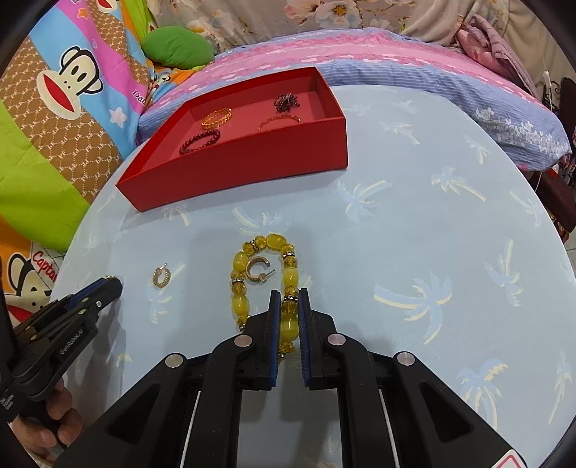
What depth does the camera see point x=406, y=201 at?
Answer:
15.3 centimetres.
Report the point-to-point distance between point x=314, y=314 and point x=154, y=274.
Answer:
14.5 centimetres.
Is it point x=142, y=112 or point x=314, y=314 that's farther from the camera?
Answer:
Point x=142, y=112.
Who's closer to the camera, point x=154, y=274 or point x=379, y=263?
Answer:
Point x=379, y=263.
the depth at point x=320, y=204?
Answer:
17.0 centimetres.
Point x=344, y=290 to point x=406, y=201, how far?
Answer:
8.6 centimetres.
